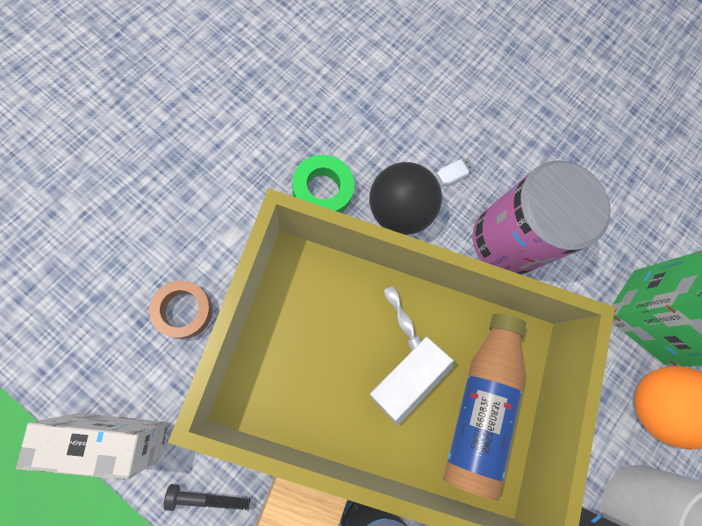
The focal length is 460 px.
**Question:** How do the ball at (405, 198) and the surface at (502, 181) compare, which is closer to the camera?
**Answer:** ball at (405, 198)

**Question:** Please determine whether the surface at (636, 472) is closer to the camera than the surface at (432, 106). Answer yes or no.
**Answer:** Yes.

**Question:** distance from camera to the box at (411, 380)? (in inches) Number only.
**Answer:** 15.2

**Question:** nearer the camera? the surface at (367, 497) or the surface at (352, 235)
**Answer:** surface at (367, 497)

